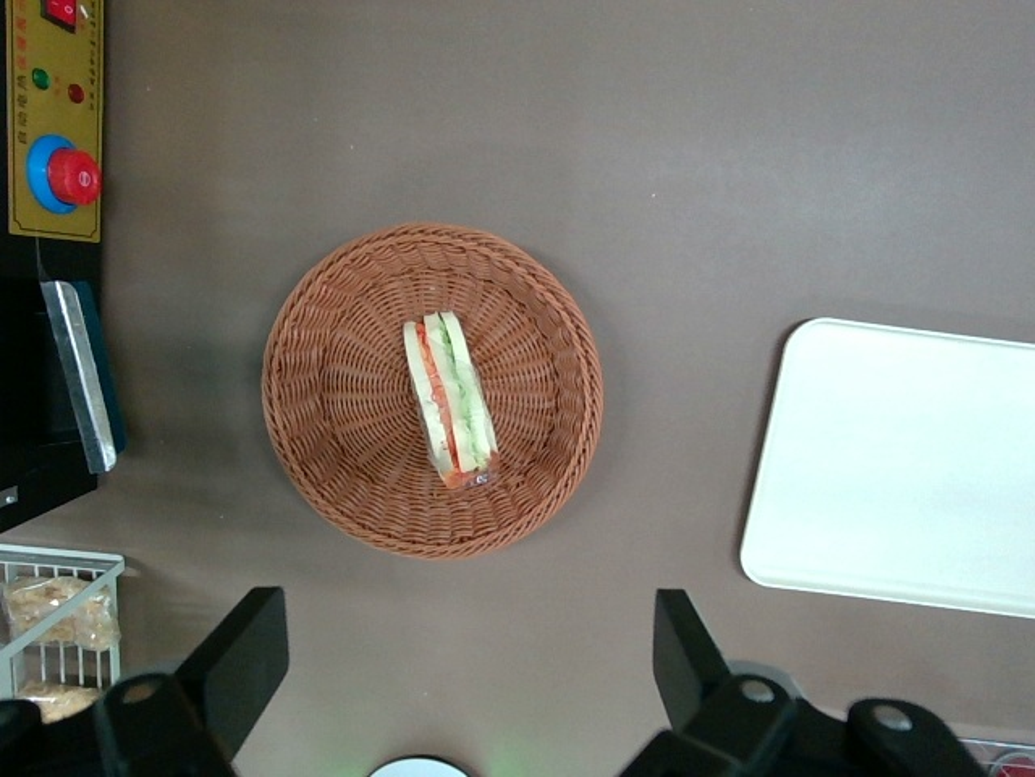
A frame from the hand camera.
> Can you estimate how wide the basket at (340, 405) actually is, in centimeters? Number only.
29.0
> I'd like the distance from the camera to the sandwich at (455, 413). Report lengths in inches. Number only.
19.2
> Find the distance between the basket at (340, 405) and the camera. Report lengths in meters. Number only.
0.585
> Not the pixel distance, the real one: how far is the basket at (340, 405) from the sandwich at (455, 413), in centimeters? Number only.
15.2
